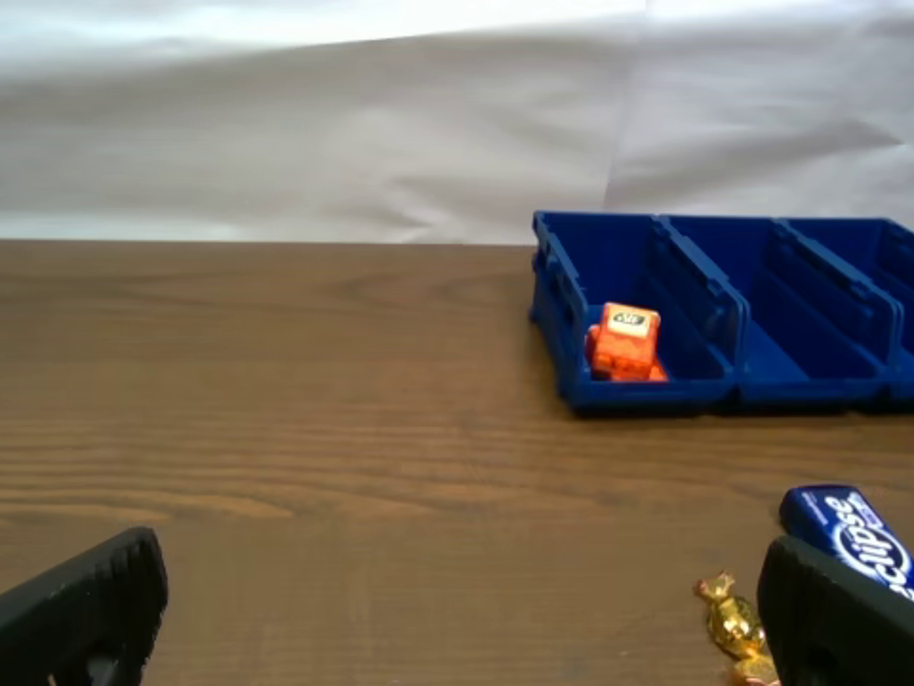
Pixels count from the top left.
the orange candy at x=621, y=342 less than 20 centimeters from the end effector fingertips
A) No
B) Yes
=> A
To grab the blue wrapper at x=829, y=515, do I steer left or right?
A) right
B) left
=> A
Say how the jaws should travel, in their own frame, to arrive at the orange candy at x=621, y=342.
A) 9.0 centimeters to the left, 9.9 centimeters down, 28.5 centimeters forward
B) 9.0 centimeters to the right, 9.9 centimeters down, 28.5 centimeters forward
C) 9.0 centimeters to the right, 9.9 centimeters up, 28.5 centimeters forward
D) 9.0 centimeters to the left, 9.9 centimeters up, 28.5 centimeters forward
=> B
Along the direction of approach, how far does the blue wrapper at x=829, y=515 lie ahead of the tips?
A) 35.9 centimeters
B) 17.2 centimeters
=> B
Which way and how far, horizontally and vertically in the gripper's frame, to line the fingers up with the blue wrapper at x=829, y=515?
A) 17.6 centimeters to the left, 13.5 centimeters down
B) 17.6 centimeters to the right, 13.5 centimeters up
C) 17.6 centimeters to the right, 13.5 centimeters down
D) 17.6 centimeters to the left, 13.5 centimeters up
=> C
